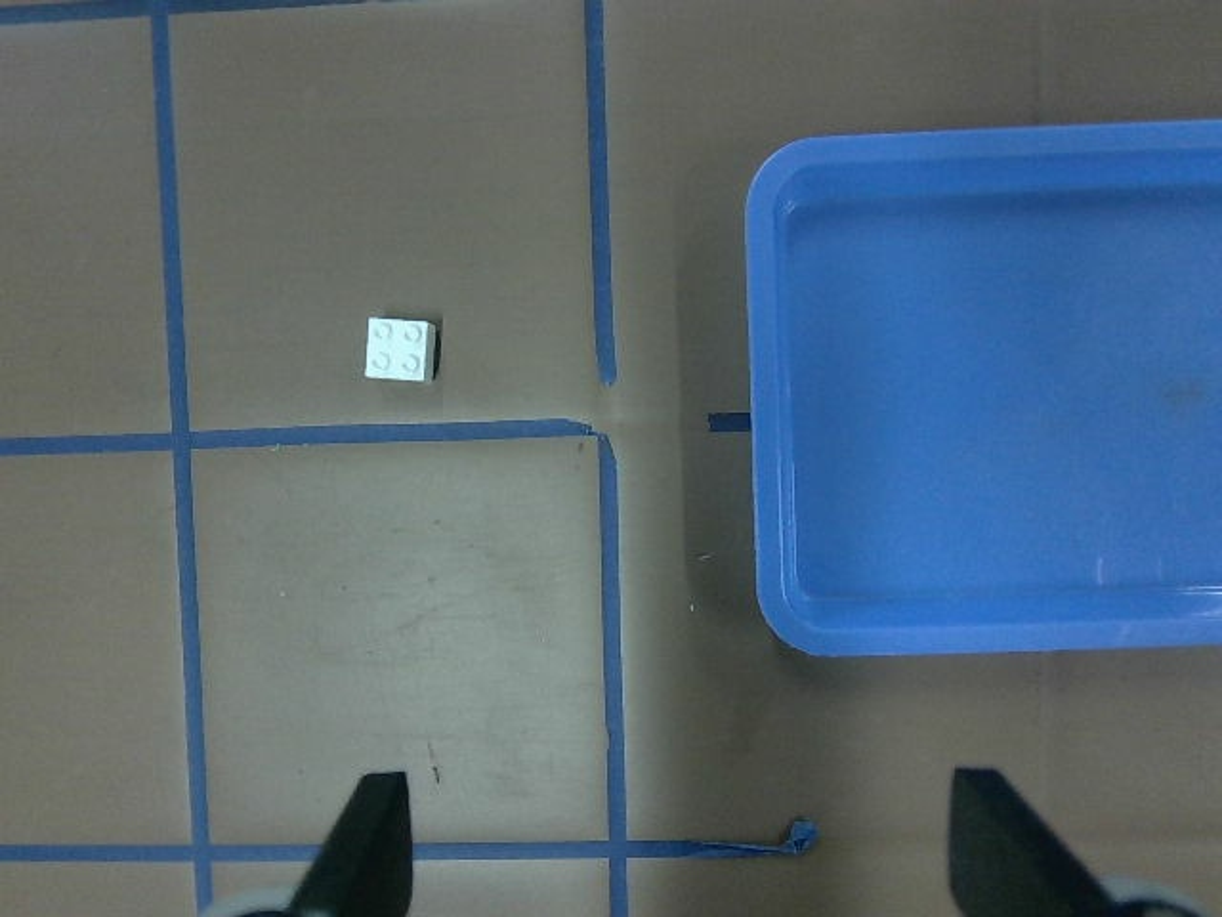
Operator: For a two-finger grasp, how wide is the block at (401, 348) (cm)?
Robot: 3.7 centimetres
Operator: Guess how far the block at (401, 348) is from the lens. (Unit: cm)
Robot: 48.0 centimetres
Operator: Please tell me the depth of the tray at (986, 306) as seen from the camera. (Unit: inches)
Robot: 18.8 inches
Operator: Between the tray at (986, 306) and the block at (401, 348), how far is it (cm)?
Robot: 31.7 centimetres
